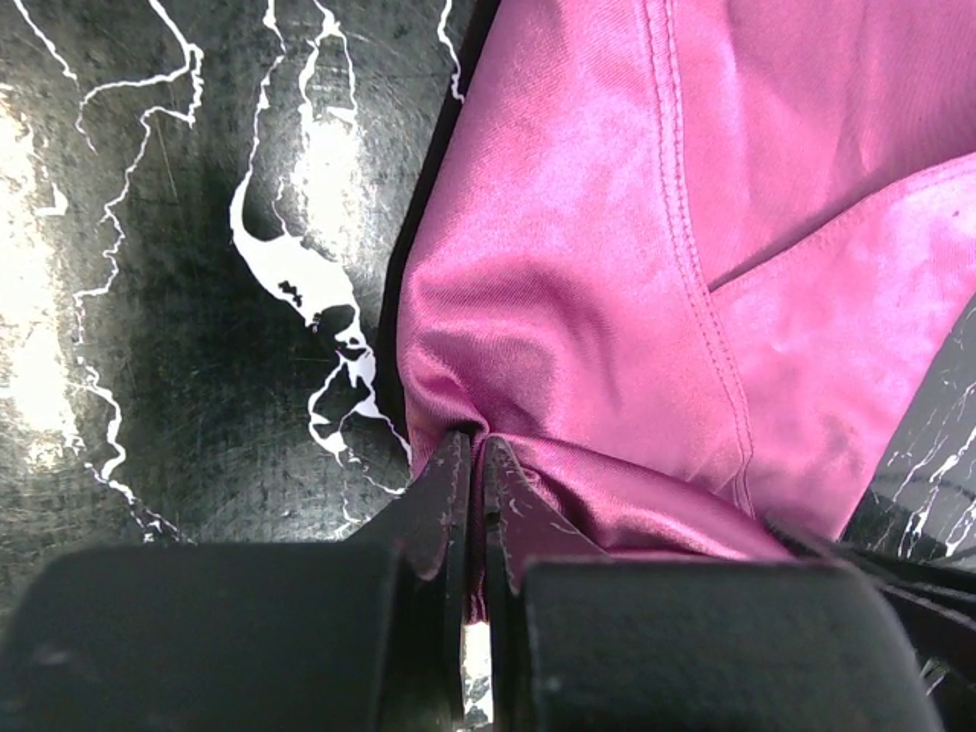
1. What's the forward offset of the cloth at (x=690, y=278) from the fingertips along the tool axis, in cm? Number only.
5.2
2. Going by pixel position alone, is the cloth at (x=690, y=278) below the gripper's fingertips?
no
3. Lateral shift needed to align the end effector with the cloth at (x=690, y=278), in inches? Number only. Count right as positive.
2.4
